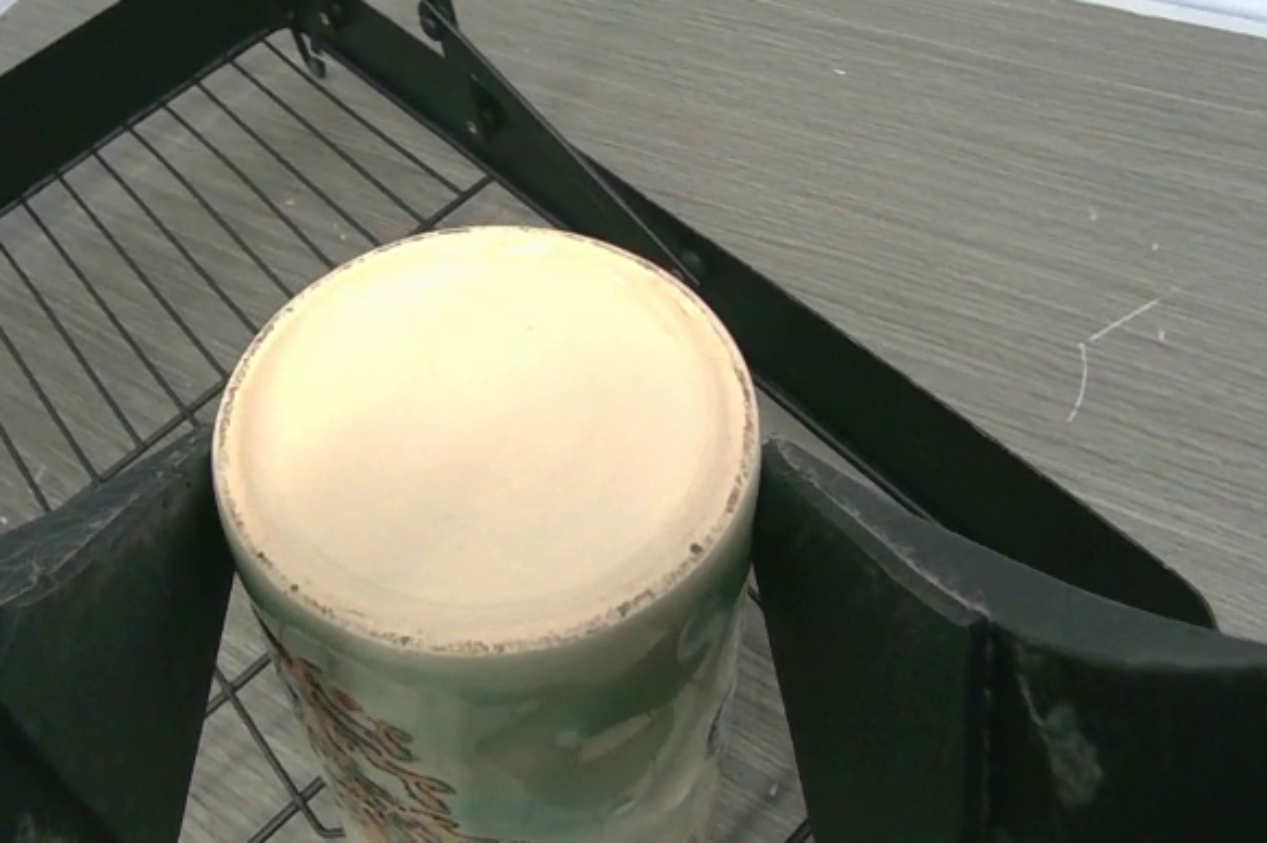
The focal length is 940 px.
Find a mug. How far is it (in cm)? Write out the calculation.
Location: (483, 431)
Edge pixels: (229, 540), (748, 540)
Size in pixels = 748 - 229 = 519 px
True size ≈ 6.3 cm
Distance from the camera = focal length × true size / size in pixels = 940 × 6.3 / 519 = 11.4 cm
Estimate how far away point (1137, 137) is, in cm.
33.3
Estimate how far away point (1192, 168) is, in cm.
32.3
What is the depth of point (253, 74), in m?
0.41
